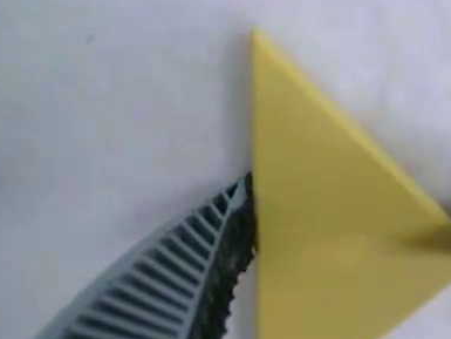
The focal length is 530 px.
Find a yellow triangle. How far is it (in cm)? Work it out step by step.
Position in the image: (360, 248)
Edge pixels: (256, 208), (434, 203)
Apparent size = sqrt((434 - 256)^2 + (208 - 203)^2) = 178 px
Actual size ≈ 3.9 cm
Distance = focal length * actual size / apparent size = 530 * 3.9 / 178 = 11.6 cm
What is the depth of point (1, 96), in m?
0.121
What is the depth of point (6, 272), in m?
0.135
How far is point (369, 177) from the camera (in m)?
0.114
